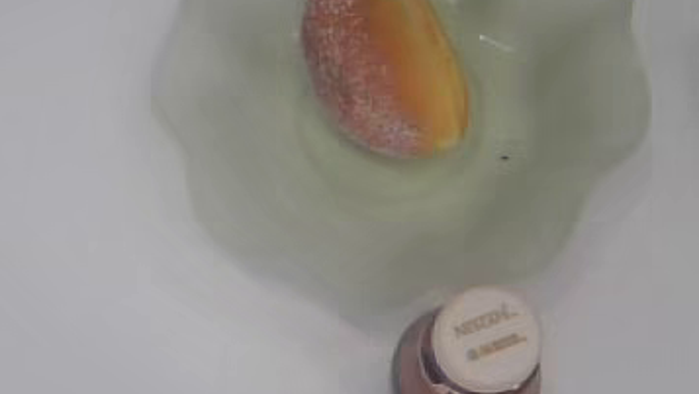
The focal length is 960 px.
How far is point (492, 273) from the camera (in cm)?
42.0
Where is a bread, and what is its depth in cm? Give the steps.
Position in the image: (390, 81)
Opposite edges: (313, 82), (439, 23)
Size in pixels = √((439 − 313)² + (82 − 23)²) = 139 px
True size ≈ 6.1 cm
Distance from the camera = focal length × true size ÷ size in pixels = 960 × 6.1 ÷ 139 = 42.1 cm
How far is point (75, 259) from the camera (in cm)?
49.5
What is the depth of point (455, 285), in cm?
42.3
